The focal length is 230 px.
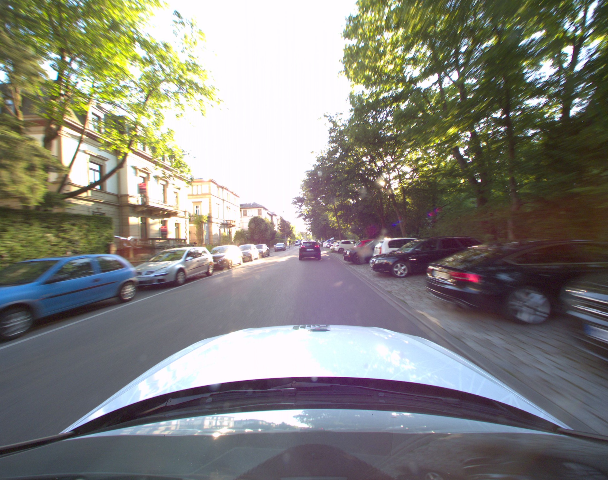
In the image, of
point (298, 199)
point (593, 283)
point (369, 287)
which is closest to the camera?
point (593, 283)

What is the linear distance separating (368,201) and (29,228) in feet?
80.2

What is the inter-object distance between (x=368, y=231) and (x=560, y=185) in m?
22.0

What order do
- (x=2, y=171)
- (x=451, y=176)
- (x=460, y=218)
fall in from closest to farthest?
(x=2, y=171) < (x=451, y=176) < (x=460, y=218)

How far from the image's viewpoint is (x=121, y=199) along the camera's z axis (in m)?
20.3

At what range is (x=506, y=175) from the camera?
30.0 feet

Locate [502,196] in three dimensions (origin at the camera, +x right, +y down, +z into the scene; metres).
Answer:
(9.86, -2.12, 11.54)

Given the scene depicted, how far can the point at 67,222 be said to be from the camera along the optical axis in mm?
10384

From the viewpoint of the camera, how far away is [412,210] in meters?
22.7

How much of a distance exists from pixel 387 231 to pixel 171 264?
2146 centimetres

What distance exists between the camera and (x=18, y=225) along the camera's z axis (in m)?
8.74

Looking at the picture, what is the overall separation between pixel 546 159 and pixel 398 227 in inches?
721

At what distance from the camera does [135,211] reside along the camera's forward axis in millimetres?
21043

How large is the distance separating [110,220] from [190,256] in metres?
7.12

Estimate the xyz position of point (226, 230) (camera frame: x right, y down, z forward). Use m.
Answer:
(-16.14, -1.57, 45.13)

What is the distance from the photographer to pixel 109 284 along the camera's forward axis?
232 inches

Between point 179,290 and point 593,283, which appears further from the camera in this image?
point 179,290

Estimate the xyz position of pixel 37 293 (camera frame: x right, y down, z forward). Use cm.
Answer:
(-518, 103, 435)

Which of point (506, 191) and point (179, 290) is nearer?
point (179, 290)

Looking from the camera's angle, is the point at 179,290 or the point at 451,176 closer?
the point at 179,290

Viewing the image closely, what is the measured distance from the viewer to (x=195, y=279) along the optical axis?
935 cm

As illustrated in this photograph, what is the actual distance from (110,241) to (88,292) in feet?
30.0

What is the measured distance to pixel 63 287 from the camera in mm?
4761
